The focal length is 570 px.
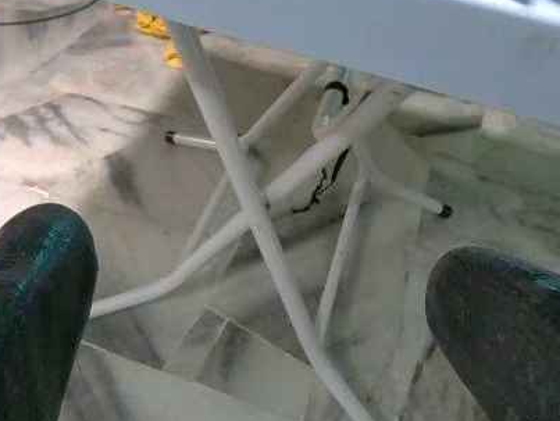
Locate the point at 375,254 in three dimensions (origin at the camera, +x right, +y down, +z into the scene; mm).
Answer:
(179, 84, 1079)

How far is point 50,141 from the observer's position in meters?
1.14

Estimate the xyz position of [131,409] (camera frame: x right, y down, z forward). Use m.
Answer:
(-0.226, 0.302, 0.831)

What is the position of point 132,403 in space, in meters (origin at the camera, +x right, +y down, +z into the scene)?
(-0.225, 0.295, 0.836)

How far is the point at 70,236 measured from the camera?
9.0cm

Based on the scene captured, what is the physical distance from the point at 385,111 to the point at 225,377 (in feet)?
1.73

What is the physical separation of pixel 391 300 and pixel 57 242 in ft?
3.18

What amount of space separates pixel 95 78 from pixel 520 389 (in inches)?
52.99

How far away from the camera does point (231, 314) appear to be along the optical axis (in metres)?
0.94

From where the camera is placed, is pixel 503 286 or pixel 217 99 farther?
pixel 217 99

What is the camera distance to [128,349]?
0.88 m

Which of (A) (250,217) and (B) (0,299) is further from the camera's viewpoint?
(A) (250,217)

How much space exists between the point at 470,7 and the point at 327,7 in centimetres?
5.2

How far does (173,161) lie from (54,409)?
108.7 centimetres

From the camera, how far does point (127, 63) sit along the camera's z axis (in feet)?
4.44

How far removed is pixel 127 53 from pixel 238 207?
0.58 m

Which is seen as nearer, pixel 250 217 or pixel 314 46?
pixel 314 46

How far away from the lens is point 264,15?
0.23m

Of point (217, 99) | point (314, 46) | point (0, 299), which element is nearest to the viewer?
point (0, 299)

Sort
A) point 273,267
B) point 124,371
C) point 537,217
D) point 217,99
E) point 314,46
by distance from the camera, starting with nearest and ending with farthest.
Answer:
point 314,46, point 217,99, point 273,267, point 124,371, point 537,217

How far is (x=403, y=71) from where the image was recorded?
0.23m

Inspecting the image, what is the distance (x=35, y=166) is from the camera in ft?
3.58

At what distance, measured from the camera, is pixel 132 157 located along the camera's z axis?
1137mm
